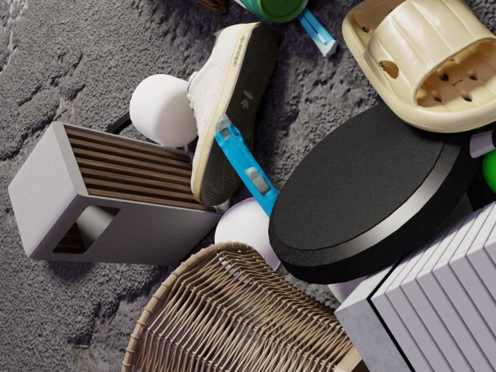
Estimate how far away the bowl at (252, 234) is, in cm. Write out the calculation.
Edges: (214, 233), (280, 263)
True size parallel to the image plane ≈ 9.1 cm
Size in pixels = sqrt((280 - 214)^2 + (263 - 233)^2) = 72 px
Focal length ≈ 600 px
Distance = focal length * true size / size in pixels = 600 * 9.1 / 72 = 75.8 cm
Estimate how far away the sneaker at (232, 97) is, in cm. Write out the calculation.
Edges: (246, 23), (198, 201)
True size parallel to the image plane ≈ 24.0 cm
Size in pixels = sqrt((246 - 198)^2 + (201 - 23)^2) = 184 px
Distance = focal length * true size / size in pixels = 600 * 24.0 / 184 = 78.3 cm
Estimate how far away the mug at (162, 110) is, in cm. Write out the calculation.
Edges: (162, 74), (162, 146)
True size parallel to the image plane ≈ 10.1 cm
Size in pixels = 146 - 74 = 72 px
Distance = focal length * true size / size in pixels = 600 * 10.1 / 72 = 84.2 cm
